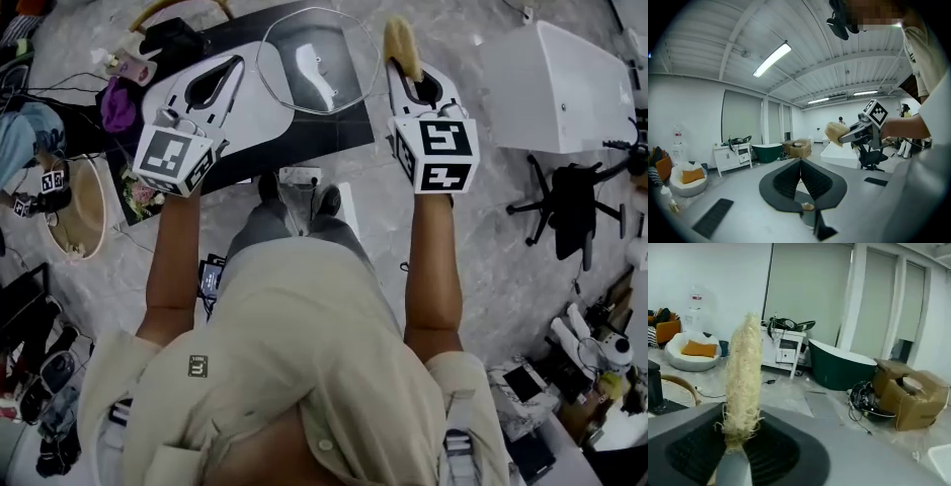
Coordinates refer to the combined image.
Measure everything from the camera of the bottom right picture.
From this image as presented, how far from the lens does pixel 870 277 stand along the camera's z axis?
9.104ft

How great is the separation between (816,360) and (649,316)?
386.7 cm

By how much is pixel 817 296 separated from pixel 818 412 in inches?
80.34

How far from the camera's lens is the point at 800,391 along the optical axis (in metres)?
2.37

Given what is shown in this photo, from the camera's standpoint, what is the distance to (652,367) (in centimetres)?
35.9

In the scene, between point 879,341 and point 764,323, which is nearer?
point 764,323

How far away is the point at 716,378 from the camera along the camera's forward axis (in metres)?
2.00

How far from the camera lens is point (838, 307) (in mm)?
2953

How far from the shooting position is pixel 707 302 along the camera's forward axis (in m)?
2.44

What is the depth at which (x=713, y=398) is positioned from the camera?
163.0cm

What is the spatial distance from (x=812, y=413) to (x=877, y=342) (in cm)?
223.2

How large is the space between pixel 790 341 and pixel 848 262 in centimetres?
196.0

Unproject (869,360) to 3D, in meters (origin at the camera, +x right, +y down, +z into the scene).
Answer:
(1.267, -0.041, 2.834)

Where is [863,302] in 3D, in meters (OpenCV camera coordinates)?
(1.334, -1.146, 2.938)

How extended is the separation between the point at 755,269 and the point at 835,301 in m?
1.69

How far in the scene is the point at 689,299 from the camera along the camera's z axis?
6.979ft

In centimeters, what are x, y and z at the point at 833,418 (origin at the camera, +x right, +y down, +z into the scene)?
(44.5, 66.9, 198.9)

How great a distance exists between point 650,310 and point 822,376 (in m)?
4.14

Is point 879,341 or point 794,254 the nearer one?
point 794,254

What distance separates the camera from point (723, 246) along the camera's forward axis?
208.3 cm
